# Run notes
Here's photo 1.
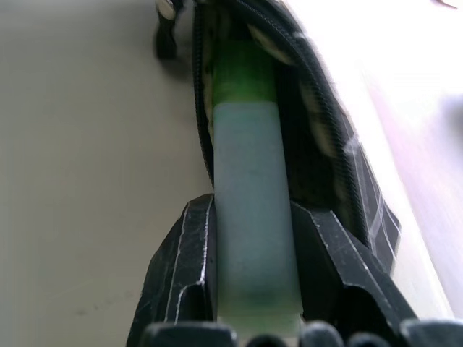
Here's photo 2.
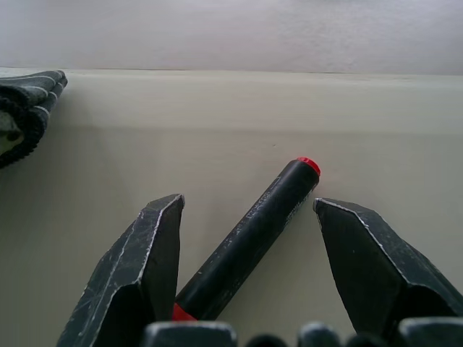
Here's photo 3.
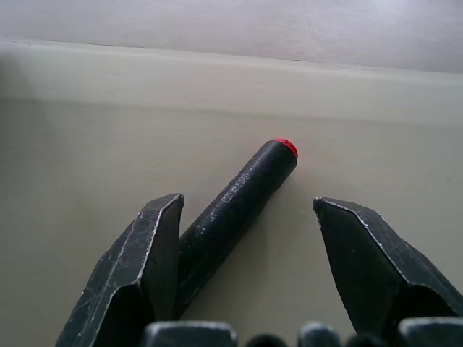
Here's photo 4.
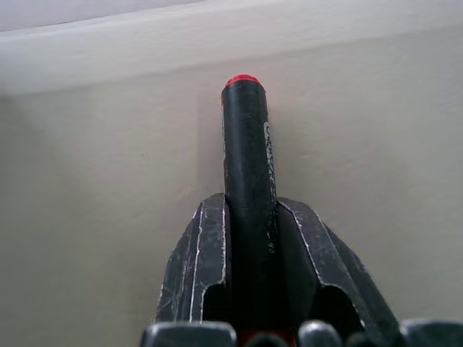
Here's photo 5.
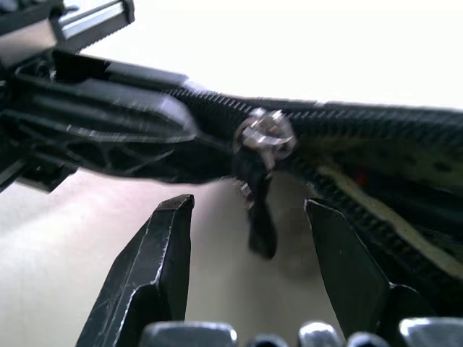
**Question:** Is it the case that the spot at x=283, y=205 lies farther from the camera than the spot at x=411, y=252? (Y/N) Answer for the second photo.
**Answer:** Y

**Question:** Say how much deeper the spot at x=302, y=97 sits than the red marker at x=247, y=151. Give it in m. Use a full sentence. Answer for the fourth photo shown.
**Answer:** The additional distance from the camera to the spot at x=302, y=97, beyond the red marker at x=247, y=151, is 0.033 meters.

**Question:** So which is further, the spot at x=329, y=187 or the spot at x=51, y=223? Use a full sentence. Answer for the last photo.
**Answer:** Between the spot at x=329, y=187 and the spot at x=51, y=223, the greater distance from the camera belongs to the spot at x=51, y=223.

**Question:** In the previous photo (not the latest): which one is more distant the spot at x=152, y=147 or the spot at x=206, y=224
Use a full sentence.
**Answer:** Looking at the spot at x=152, y=147 and the spot at x=206, y=224, the one further back is the spot at x=152, y=147.

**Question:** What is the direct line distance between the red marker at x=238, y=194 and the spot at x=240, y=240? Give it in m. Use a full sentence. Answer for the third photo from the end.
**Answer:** The vector from the red marker at x=238, y=194 to the spot at x=240, y=240 has a length of 0.020 meters.

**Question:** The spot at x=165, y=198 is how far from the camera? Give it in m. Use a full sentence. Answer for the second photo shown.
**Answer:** Measured from the camera, the spot at x=165, y=198 is 0.091 meters away.

